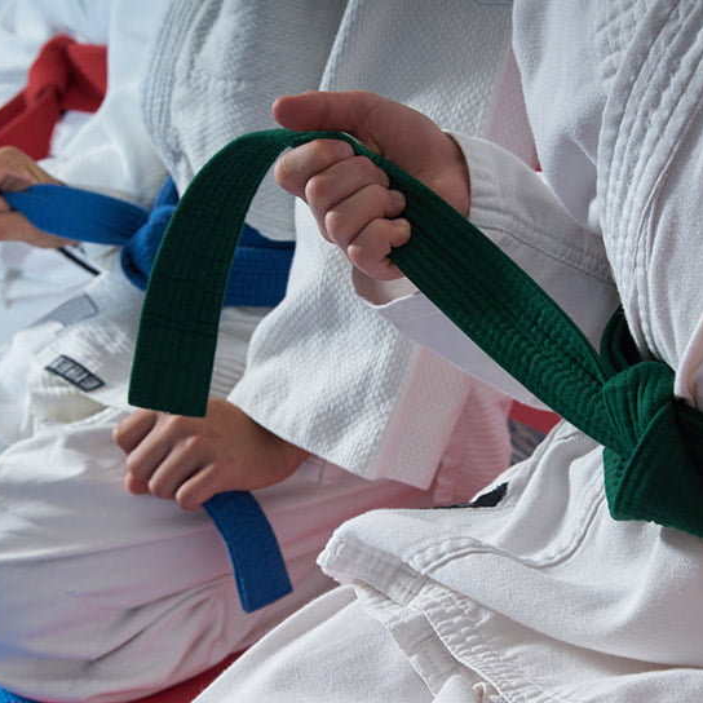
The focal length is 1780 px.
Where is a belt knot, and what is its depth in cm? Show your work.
Pixel: (650, 452)
Opposite edges: (628, 367), (671, 526)
Apparent size = √((671 − 628)² + (526 − 367)²) = 165 px
Actual size ≈ 6.5 cm
Depth = focal length × actual size / apparent size = 1780 × 6.5 / 165 = 70.1 cm
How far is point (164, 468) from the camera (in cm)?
92.0
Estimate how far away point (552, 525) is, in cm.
77.4
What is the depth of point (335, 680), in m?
0.773
